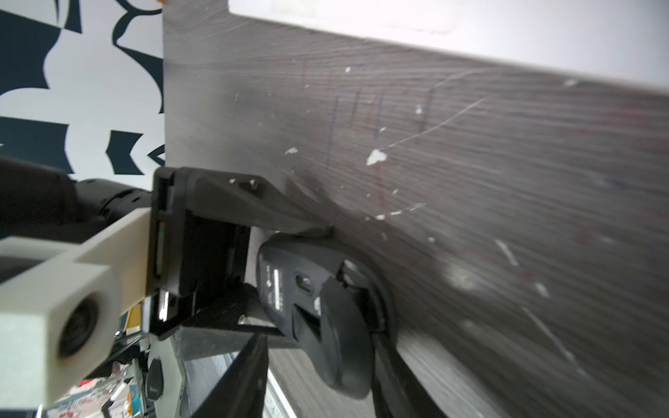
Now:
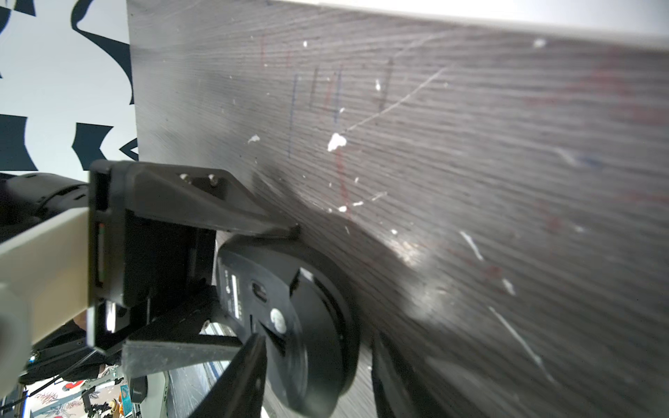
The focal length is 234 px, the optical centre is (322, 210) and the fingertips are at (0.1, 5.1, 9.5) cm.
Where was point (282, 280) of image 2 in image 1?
[328, 271]
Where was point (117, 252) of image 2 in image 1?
[175, 247]
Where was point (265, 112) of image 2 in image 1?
[304, 127]
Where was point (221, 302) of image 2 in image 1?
[260, 295]
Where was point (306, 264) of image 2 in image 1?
[349, 257]
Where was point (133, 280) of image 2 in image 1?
[187, 272]
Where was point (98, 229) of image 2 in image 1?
[158, 227]
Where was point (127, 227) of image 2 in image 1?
[185, 225]
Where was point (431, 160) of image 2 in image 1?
[468, 176]
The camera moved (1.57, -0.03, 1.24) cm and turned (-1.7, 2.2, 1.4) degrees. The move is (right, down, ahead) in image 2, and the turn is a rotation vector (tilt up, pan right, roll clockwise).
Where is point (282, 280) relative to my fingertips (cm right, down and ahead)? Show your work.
Same point in image 1: (328, 271)
Lens distortion: small
Without the rotation = (328, 271) rotated by (1.7, -2.2, -1.4) degrees = (320, 264)
Disparity in x = 320 - 282 = 38 px
Pixels from centre = 320 - 322 = -2 px
Depth = (focal length · move right - pixels from centre · move ahead) / disparity = (234 · 1.57 - (-2) · 1.24) / 38 = (367.38 - (-2.48)) / 38 = 369.86 / 38 = 9.7 cm
Right of the camera ≈ -1.7 cm
Down from the camera ≈ 2.7 cm
From the fingertips = (right, down, depth) - fingertips = (-1.7, 2.7, 9.7) - (0.1, 5.1, 9.5) = (-1.8, -2.4, 0.2) cm
Between the fingers? no
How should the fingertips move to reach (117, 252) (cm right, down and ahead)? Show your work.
Same point in image 1: (175, 247)
Lens distortion: small
Without the rotation = (175, 247) rotated by (1.7, -2.2, -1.4) degrees = (164, 245)
Disparity in x = 164 - 117 = 47 px
Pixels from centre = 164 - 322 = -158 px
Depth = (focal length · move right - pixels from centre · move ahead) / disparity = (234 · 1.57 - (-158) · 1.24) / 47 = (367.38 - (-195.92)) / 47 = 563.3 / 47 = 12.0 cm
Right of the camera ≈ -10.5 cm
Down from the camera ≈ 2.0 cm
From the fingertips = (right, down, depth) - fingertips = (-10.5, 2.0, 12.0) - (0.1, 5.1, 9.5) = (-10.6, -3.1, 2.5) cm
Between the fingers? no
